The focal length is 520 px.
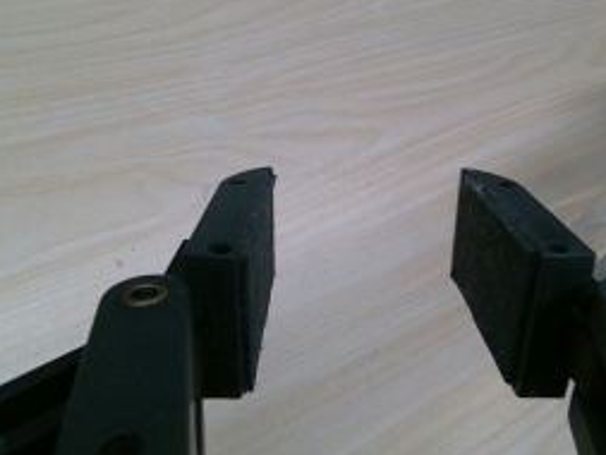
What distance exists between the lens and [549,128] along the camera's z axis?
0.318 metres

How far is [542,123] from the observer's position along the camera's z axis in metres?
0.318

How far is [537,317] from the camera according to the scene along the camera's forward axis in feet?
0.264

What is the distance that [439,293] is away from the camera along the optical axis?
0.233m

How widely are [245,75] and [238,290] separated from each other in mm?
231

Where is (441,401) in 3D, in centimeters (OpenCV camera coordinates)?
(5.5, 6.9, 20.5)

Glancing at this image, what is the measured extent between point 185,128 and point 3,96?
85 mm

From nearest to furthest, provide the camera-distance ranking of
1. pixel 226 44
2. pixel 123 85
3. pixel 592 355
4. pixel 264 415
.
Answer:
1. pixel 592 355
2. pixel 264 415
3. pixel 123 85
4. pixel 226 44

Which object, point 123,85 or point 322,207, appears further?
point 123,85

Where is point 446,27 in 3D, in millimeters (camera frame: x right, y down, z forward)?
(103, -142, 360)

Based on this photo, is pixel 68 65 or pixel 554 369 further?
pixel 68 65

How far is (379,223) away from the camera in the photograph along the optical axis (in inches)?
9.83

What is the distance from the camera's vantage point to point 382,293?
22.8cm

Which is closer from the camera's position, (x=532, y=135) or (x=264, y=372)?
(x=264, y=372)

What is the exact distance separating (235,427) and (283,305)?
51 millimetres

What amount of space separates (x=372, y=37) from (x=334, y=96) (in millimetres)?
70

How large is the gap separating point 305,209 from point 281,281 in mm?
41

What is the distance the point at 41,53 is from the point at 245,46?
10.8cm

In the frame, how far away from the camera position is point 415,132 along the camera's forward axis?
11.48 inches

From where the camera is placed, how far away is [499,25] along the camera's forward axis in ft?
1.231

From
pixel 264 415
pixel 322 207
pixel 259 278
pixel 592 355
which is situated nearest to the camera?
pixel 592 355

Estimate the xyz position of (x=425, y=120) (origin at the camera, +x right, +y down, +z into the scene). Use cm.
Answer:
(7.2, -6.2, 29.8)

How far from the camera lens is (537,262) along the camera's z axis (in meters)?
0.078
